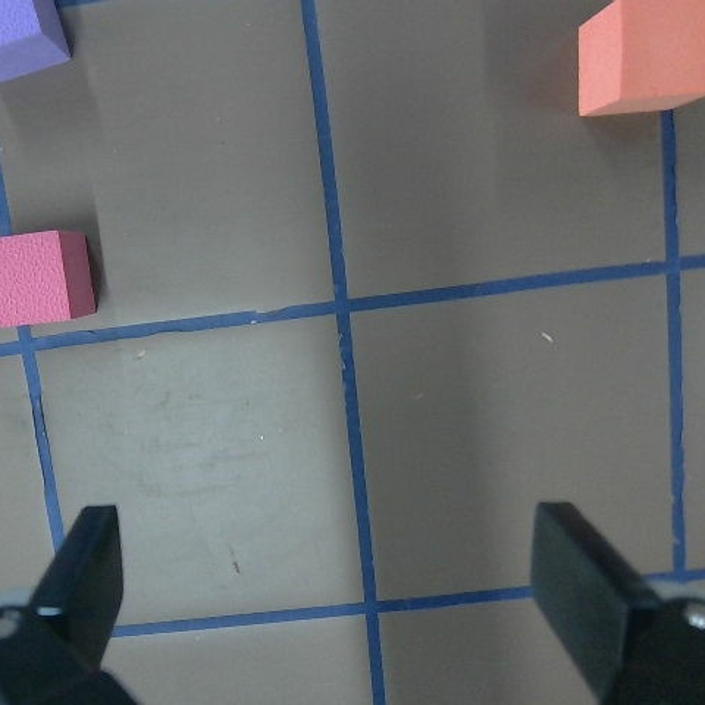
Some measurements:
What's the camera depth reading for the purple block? 16.8 inches
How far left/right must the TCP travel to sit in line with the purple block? left by 7.4 inches
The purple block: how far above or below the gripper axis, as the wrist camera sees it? up by 6.8 inches
